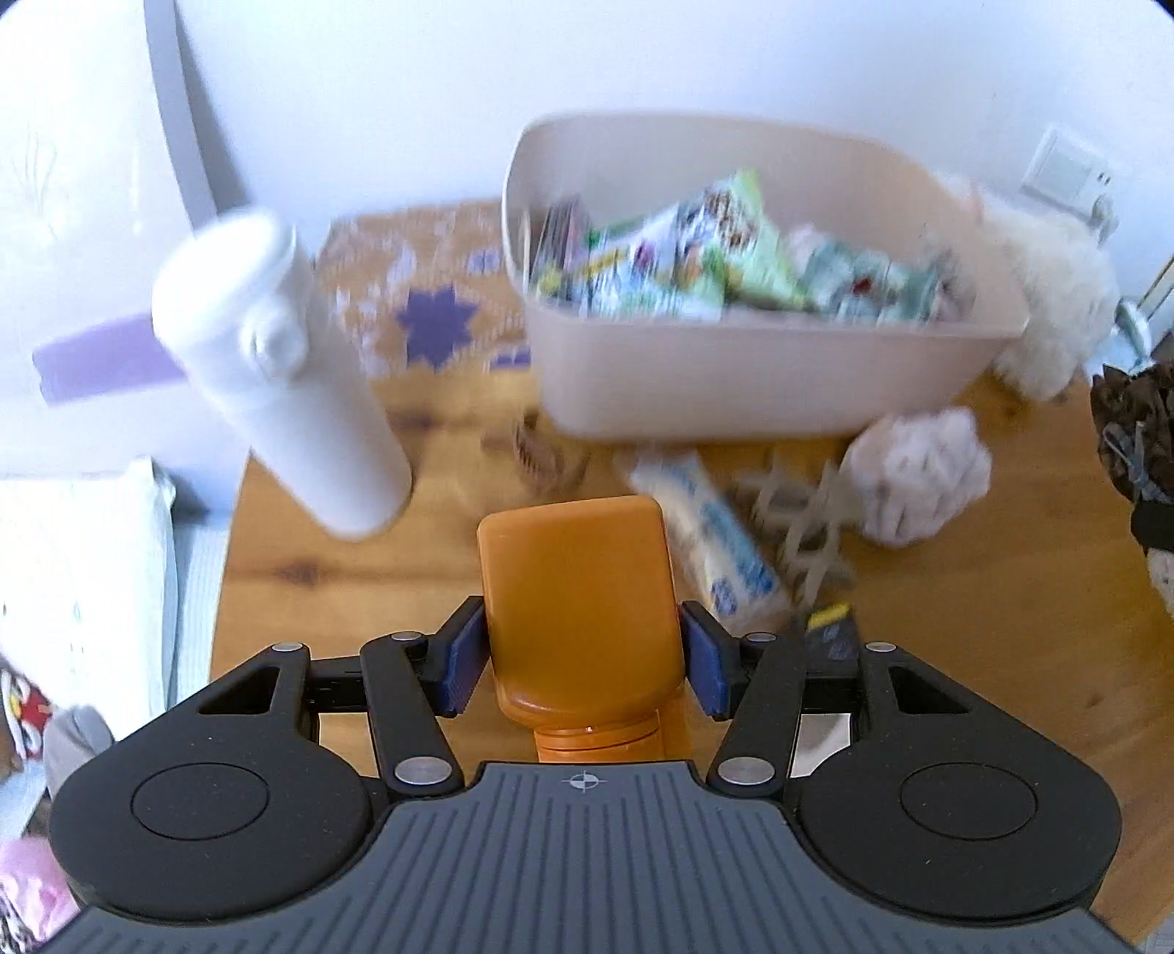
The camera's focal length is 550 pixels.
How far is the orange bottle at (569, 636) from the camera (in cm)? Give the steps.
Physical span ≈ 4.5 cm
Endpoints: (490, 646), (679, 624)
Span in pixels = √((679 - 490)² + (646 - 624)²) = 190 px
Distance from the camera = focal length × physical span / span in pixels = 550 × 4.5 / 190 = 13.0 cm
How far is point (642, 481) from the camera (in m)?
0.30
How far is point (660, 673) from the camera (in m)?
0.12
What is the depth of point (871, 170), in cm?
30.8
